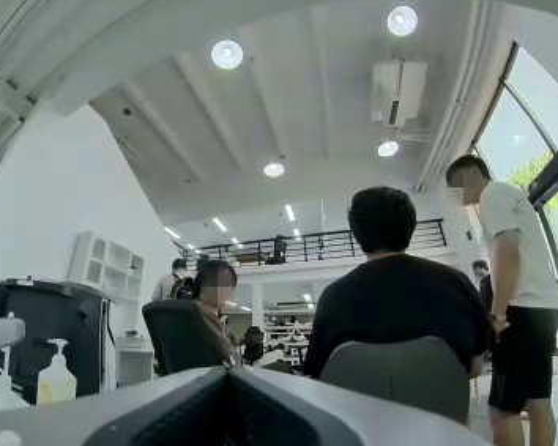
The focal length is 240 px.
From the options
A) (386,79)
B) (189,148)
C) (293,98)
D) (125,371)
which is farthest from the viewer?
(189,148)

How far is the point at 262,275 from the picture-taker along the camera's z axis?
237.85 inches

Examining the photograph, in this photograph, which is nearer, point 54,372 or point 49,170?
point 54,372

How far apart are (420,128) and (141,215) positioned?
6.095m

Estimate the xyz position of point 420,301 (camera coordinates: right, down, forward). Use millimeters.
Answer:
(357, 185, 550)

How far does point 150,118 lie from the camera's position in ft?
15.753

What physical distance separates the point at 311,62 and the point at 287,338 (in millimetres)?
6182

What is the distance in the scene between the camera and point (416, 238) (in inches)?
235.14

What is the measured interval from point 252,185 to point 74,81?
540.3 centimetres

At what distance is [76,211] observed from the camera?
1.974 m

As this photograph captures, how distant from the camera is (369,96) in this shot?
4.855m

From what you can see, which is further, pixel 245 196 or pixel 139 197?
pixel 245 196

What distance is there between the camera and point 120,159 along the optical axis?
2936 millimetres

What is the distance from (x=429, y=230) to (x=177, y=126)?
693.7 cm

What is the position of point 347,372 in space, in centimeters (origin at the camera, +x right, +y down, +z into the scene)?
(18.2, 36.0, 52.1)

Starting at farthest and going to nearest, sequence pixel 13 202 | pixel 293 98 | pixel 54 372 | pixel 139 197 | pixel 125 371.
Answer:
pixel 293 98 → pixel 139 197 → pixel 125 371 → pixel 13 202 → pixel 54 372

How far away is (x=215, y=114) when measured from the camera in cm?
510.8

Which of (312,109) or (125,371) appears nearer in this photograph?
(125,371)

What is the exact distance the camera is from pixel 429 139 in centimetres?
513.2

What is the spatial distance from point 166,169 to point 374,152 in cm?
564.3

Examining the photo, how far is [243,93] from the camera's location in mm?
4876

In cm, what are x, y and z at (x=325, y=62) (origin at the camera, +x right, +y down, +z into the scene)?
(98.1, -306.8, 423.9)

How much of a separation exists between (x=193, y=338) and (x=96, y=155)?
2.862 meters
